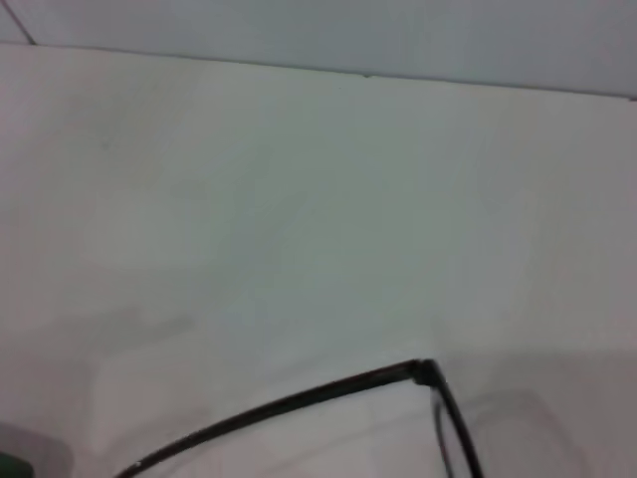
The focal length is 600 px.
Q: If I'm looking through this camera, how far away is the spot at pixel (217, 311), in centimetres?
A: 29.2 centimetres.
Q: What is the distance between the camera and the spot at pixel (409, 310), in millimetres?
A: 273 millimetres.
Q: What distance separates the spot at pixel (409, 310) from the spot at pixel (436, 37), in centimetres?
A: 14.9 centimetres.
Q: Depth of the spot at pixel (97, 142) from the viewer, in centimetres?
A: 38.0 centimetres.
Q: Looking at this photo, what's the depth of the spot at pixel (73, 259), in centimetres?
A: 32.8 centimetres.
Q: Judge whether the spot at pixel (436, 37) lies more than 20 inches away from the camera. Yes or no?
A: No.
